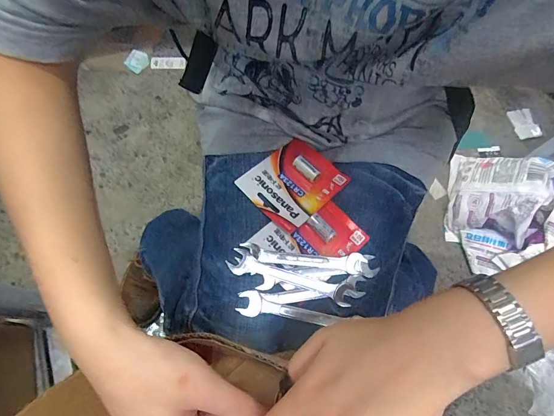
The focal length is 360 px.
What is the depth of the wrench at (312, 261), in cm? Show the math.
Edges: (239, 246), (373, 258)
Physical size across the line of sight ≈ 14.9 cm
Size in pixels = √((373 − 239)² + (258 − 246)²) = 135 px
Depth = focal length × physical size ÷ size in pixels = 360 × 14.9 ÷ 135 = 39.7 cm
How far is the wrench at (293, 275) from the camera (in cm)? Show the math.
Edges: (226, 263), (373, 277)
Physical size across the line of sight ≈ 16.0 cm
Size in pixels = √((373 − 226)² + (277 − 263)²) = 148 px
Depth = focal length × physical size ÷ size in pixels = 360 × 16.0 ÷ 148 = 38.9 cm
